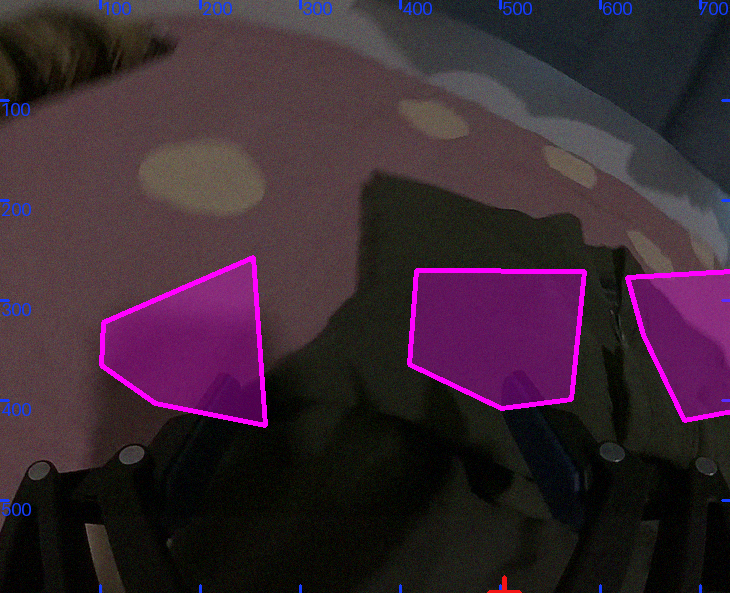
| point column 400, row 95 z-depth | 47.8cm |
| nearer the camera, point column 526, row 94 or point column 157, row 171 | point column 157, row 171 |
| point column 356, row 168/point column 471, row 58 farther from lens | point column 471, row 58 |
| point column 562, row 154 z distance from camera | 53.7cm |
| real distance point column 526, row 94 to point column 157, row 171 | 77.2cm |
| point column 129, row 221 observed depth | 20.7cm |
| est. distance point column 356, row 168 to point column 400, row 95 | 23.5cm |
